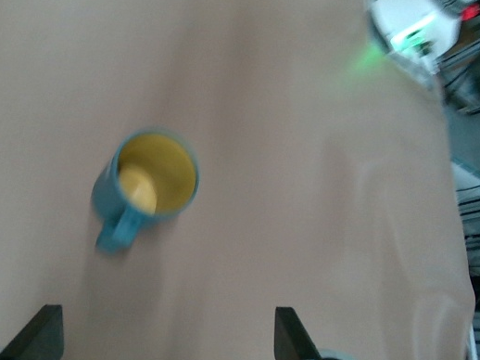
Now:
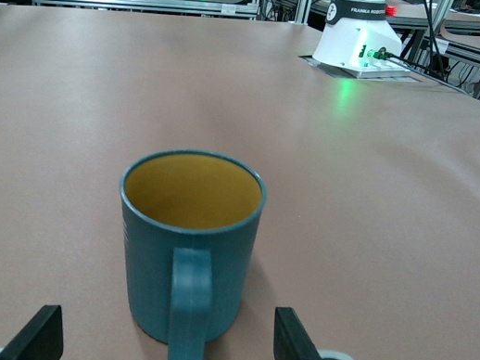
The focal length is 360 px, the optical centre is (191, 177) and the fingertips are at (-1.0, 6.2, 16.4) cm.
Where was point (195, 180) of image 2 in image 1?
[166, 152]
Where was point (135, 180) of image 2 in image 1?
[130, 141]
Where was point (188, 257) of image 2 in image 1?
[129, 218]
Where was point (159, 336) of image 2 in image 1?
[101, 218]
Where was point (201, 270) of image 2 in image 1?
[132, 228]
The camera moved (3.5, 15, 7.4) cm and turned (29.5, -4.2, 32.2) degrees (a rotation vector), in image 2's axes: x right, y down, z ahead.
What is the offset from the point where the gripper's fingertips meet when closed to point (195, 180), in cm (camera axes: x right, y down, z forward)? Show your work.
Same point in image 1: (166, 152)
Lens distortion: small
With the camera's turn undone = (166, 152) rotated by (-29.5, 4.2, -32.2) degrees = (235, 350)
Parallax in y = 350 - 180 = 170 px
Pixels from centre = 350 - 177 = 173 px
Depth = (focal length · move down - pixels from centre · move ahead) / parallax = (360 · 15 - 173 · 7.4) / 170 = (5400 - 1280.2) / 170 = 4119.8 / 170 = 24.2 cm
Right of the camera = (x - centre x) · depth / focal length = (195 - 191) · 24.2 / 360 = 0.3 cm
Down from the camera = (y - centre y) · depth / focal length = (180 - 177) · 24.2 / 360 = 0.2 cm
Offset = (right, down, depth) - fingertips = (0.3, 0.2, 24.2) - (-1.0, 6.2, 16.4) = (1.3, -6.0, 7.8) cm
Between the fingers? no
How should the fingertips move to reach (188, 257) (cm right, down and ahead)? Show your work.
Same point in image 1: (129, 218)
Lens distortion: small
With the camera's turn undone = (129, 218) rotated by (-29.5, 4.2, -32.2) degrees = (242, 455)
Parallax in y = 455 - 257 = 198 px
Pixels from centre = 455 - 177 = 278 px
Depth = (focal length · move down - pixels from centre · move ahead) / parallax = (360 · 15 - 278 · 7.4) / 198 = (5400 - 2057.2) / 198 = 3342.8 / 198 = 16.9 cm
Right of the camera = (x - centre x) · depth / focal length = (188 - 191) · 16.9 / 360 = -0.1 cm
Down from the camera = (y - centre y) · depth / focal length = (257 - 177) · 16.9 / 360 = 3.8 cm
Offset = (right, down, depth) - fingertips = (-0.1, 3.8, 16.9) - (-1.0, 6.2, 16.4) = (0.9, -2.4, 0.5) cm
Between the fingers? no
